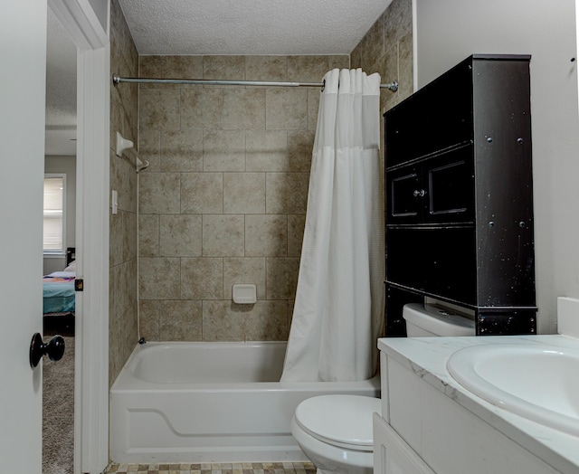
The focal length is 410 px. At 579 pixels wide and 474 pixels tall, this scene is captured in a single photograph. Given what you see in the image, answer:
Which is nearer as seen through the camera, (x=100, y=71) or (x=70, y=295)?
(x=100, y=71)

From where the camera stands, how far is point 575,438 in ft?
1.76

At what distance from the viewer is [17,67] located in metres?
0.77

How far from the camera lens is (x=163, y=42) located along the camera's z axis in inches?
107

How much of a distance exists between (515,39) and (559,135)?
40 centimetres

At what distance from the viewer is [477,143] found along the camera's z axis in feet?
4.08

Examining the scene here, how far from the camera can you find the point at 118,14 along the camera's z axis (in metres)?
2.21

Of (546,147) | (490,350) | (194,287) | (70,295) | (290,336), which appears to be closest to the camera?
(490,350)

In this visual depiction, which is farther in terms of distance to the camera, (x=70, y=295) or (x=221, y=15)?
(x=70, y=295)

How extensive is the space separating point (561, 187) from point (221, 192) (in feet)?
7.12

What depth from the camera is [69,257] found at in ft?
21.4

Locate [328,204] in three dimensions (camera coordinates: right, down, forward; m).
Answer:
(0.21, -0.17, 2.15)

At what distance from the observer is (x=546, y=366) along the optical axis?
93 cm

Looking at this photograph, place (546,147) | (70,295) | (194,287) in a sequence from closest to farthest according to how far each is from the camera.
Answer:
1. (546,147)
2. (194,287)
3. (70,295)

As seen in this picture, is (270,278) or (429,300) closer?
(429,300)

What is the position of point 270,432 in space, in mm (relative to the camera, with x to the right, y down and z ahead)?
(-99, 1001, 2074)

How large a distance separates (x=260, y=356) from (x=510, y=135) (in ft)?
7.14

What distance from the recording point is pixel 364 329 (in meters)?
2.13

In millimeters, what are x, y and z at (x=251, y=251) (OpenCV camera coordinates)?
(-272, 108, 2939)

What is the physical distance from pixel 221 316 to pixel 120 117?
1.48 m

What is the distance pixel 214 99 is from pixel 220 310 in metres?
1.51

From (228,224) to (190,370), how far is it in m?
1.05

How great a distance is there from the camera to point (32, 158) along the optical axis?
834mm
